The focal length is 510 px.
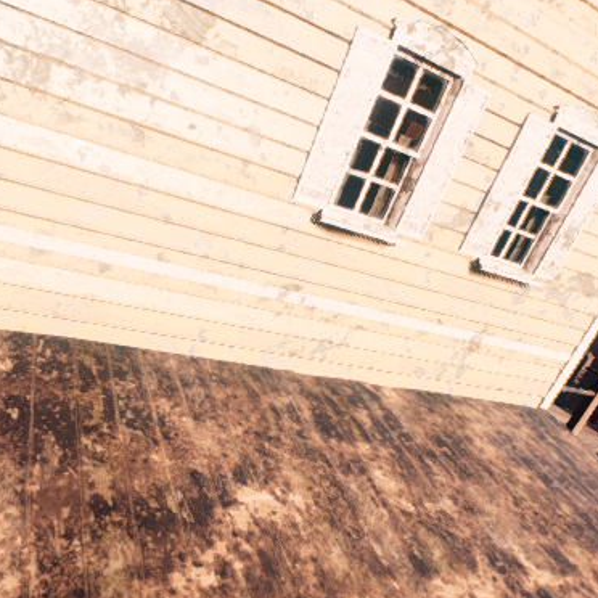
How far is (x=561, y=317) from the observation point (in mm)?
6762

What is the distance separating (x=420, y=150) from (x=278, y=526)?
11.3 ft

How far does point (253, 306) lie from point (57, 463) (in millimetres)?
2296

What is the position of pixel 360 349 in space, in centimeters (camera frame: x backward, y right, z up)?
(-559, 61, -55)

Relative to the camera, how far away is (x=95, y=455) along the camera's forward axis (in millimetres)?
3124

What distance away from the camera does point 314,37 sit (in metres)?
4.04

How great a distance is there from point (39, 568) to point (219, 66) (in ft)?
11.3

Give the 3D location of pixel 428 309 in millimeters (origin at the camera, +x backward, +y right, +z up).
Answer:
(-5734, 1322, -126)

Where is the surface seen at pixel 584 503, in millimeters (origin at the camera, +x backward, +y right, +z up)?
(-5536, 2780, -2058)

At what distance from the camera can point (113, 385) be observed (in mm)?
3804

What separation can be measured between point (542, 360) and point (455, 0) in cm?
442

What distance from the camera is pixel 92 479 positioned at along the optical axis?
9.68 ft

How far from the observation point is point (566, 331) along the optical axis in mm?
6938

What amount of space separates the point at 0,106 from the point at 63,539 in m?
2.77

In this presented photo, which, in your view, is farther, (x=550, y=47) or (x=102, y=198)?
(x=550, y=47)

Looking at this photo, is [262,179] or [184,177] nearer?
[184,177]

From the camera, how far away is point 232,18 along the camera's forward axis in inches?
146

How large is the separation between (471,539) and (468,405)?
7.91 ft

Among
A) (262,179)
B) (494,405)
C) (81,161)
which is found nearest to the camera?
(81,161)

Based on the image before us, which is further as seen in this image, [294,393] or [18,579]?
[294,393]

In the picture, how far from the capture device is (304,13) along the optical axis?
3923mm

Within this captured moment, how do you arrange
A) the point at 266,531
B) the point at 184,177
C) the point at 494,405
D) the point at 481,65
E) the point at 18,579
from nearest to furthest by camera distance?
1. the point at 18,579
2. the point at 266,531
3. the point at 184,177
4. the point at 481,65
5. the point at 494,405

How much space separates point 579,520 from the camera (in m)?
5.21
